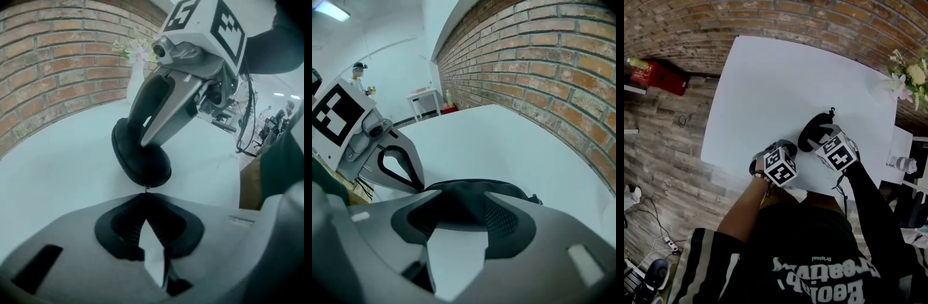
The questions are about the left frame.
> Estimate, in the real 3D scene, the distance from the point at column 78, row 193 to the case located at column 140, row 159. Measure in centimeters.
Roughly 12.1 centimeters.
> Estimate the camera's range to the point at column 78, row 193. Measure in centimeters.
About 11.1 centimeters.
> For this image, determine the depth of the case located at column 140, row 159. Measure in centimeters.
Approximately 10.9 centimeters.
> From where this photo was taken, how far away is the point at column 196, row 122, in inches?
I'd estimate 13.6 inches.
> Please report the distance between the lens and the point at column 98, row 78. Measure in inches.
Roughly 11.7 inches.
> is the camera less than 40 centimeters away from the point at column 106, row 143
yes
